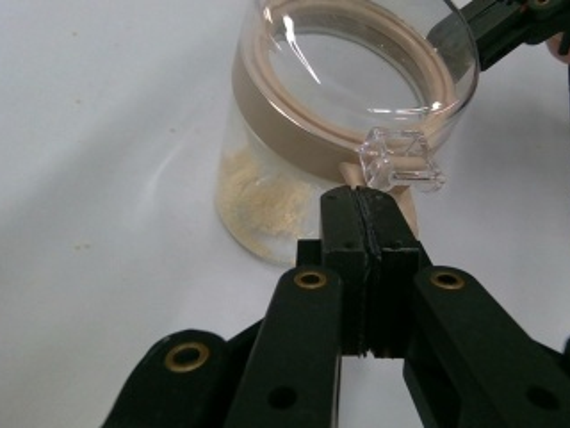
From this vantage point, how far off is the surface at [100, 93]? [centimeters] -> About 21.4cm.
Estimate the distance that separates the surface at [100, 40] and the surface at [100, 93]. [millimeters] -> About 42mm.
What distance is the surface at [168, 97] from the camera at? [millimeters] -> About 223mm.
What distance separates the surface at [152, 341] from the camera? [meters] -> About 0.160m.
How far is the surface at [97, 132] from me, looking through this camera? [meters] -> About 0.201m.
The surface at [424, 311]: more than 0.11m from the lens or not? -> Nope.
